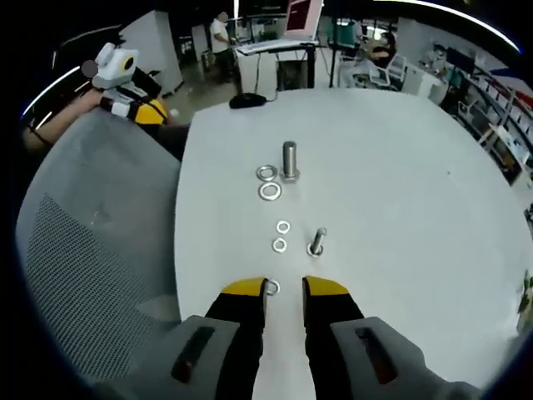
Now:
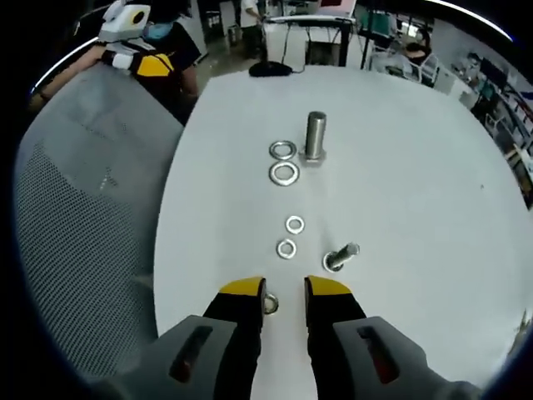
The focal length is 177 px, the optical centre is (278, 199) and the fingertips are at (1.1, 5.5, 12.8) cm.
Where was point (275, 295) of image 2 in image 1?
[275, 280]
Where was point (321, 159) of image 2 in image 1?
[296, 176]
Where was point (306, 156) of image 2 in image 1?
[285, 175]
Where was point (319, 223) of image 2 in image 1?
[302, 225]
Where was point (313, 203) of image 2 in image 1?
[296, 211]
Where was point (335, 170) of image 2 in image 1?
[310, 183]
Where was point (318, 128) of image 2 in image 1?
[291, 154]
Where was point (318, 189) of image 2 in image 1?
[298, 200]
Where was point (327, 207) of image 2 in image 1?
[305, 211]
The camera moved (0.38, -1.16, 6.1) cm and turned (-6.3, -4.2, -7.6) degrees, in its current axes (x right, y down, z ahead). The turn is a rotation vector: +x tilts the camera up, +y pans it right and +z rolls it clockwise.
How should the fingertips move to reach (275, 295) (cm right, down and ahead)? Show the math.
Same point in image 1: (275, 280)
Lens distortion: large, but it mostly cancels out here
Corrected for the turn = (275, 280) rotated by (6.3, 4.2, 7.6) degrees = (279, 257)
Disparity in y = 257 - 295 = -38 px
Pixels from centre = 257 - 199 = 58 px
Depth = (focal length * move down - pixels from centre * move ahead) / disparity = (177 * (-1.16) - 58 * 6.1) / (-38) = (-205.32 - 353.8) / (-38) = -559.12 / (-38) = 14.7 cm
Right of the camera: about -0.3 cm
Down from the camera: about 8.9 cm
Offset = (right, down, depth) - fingertips = (-0.3, 8.9, 14.7) - (1.1, 5.5, 12.8) = (-1.4, 3.4, 1.9) cm
Between the fingers? no
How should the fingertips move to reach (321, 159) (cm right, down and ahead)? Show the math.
Same point in image 1: (296, 176)
Lens distortion: small
Corrected for the turn = (296, 176) rotated by (6.3, 4.2, 7.6) degrees = (314, 159)
Disparity in x = 314 - 321 = -7 px, too small to triangulate
Estimated depth: about 20.6 cm
Right of the camera: about 5.1 cm
Down from the camera: about -4.9 cm
Offset = (right, down, depth) - fingertips = (5.1, -4.9, 20.6) - (1.1, 5.5, 12.8) = (4.0, -10.4, 7.8) cm
Between the fingers? no
